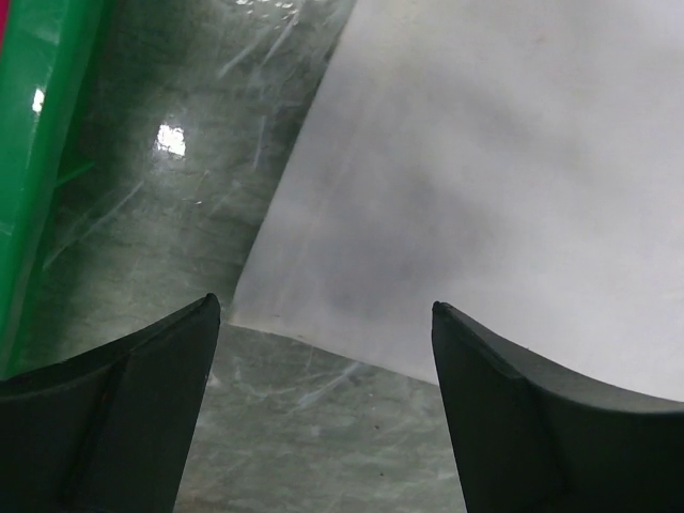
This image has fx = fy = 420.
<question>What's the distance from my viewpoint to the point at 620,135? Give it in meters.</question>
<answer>The camera is 0.172 m from the point at 620,135.</answer>
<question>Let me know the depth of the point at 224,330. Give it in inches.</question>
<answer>Roughly 7.6 in from the viewpoint.</answer>
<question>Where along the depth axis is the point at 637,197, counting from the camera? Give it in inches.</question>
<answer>It's roughly 7.3 in from the lens.</answer>
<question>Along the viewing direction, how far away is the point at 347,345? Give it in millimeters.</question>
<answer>It's 206 mm away.</answer>
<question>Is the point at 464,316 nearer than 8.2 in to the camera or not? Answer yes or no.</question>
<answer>Yes.</answer>
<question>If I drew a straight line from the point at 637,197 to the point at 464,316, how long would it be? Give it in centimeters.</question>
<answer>I'd say 12.3 cm.</answer>
